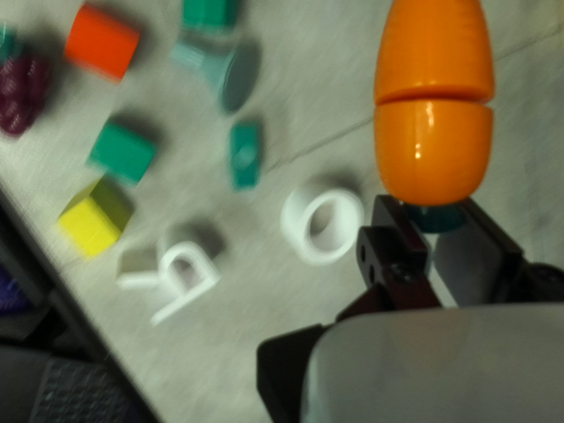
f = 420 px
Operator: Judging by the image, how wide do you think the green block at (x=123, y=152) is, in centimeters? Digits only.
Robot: 4.1
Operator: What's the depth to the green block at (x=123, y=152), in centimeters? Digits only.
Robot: 31.1
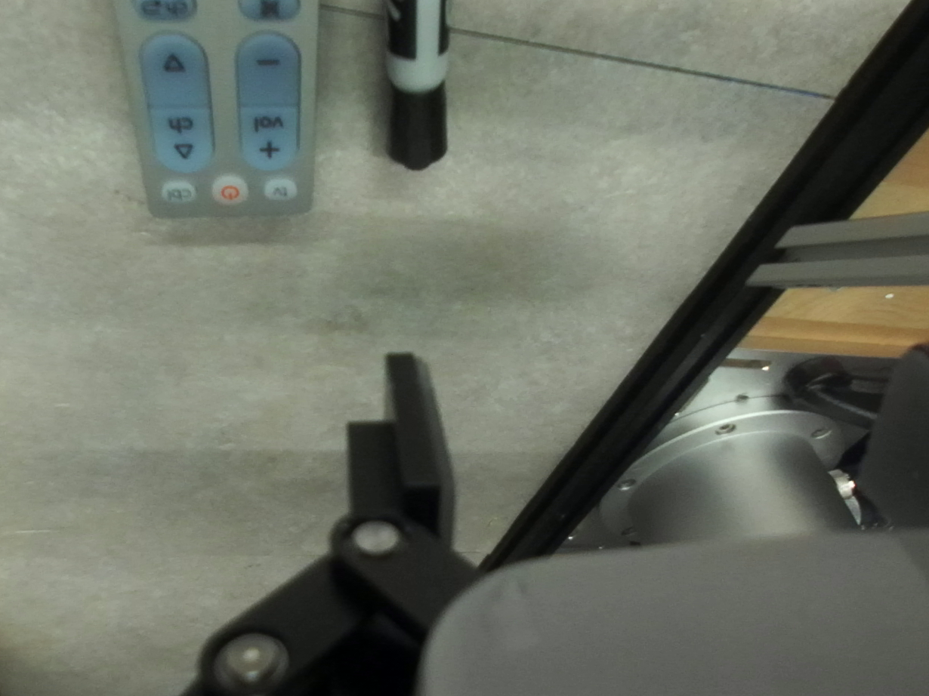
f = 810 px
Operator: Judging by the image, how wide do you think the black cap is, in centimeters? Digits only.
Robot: 1.6
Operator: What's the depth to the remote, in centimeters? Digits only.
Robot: 18.6
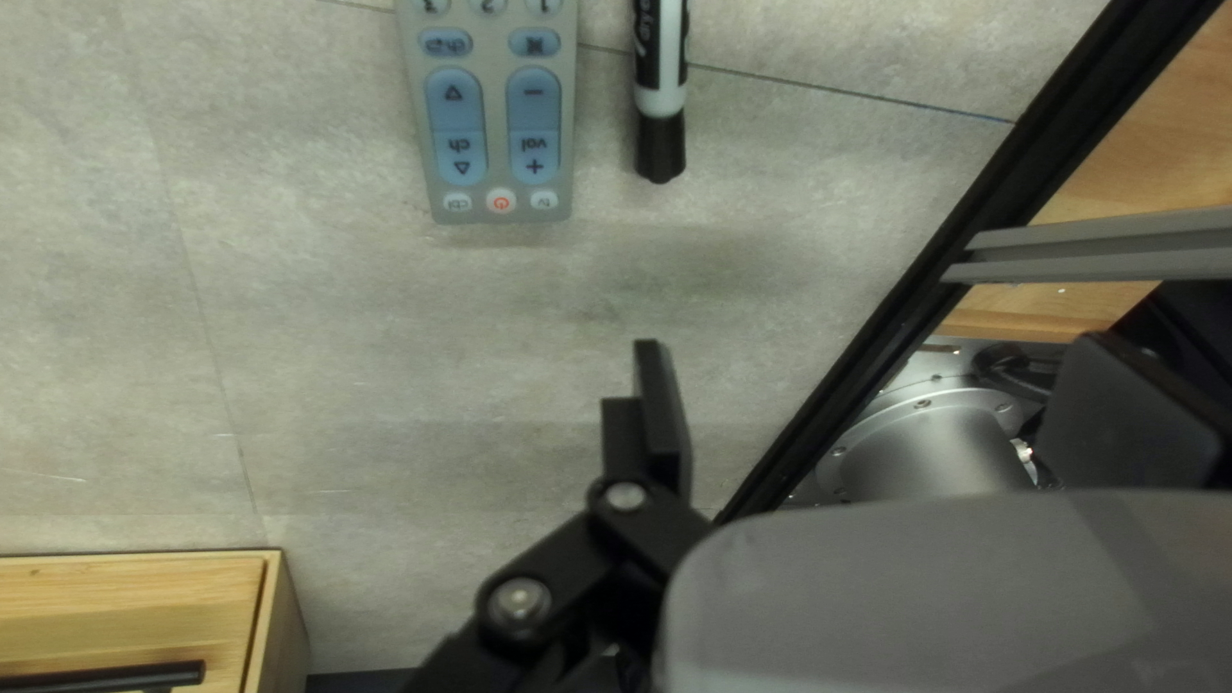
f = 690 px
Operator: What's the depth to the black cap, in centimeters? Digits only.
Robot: 22.1
